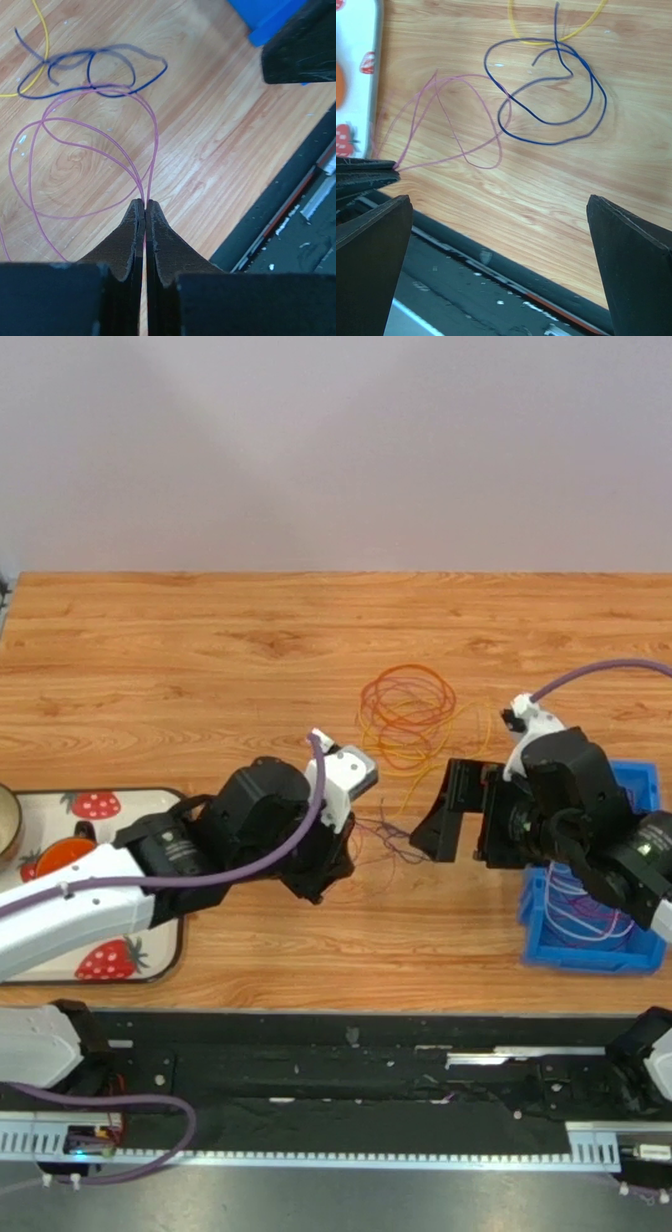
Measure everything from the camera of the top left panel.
**How far into the scene is the spot at (92, 49), counting from the camera?**
Roughly 11 in

**What distance is the spot at (173, 160) from the camera at?**
Roughly 12 in

**Is the distance from the camera to the spot at (308, 313) smaller than the distance from the camera to the spot at (208, 230)? Reply YES or NO.**
YES

**what is distance between the spot at (173, 160) and the spot at (208, 230)**
Roughly 3 in

**what is distance between the spot at (118, 26) and the spot at (254, 21)**
Roughly 5 in

**How do the spot at (254, 21) and the spot at (267, 48) compare, which is closer to the camera?**
The spot at (267, 48)

**Work out how far the spot at (118, 26) is from the camera's viewpoint.**
Roughly 11 in

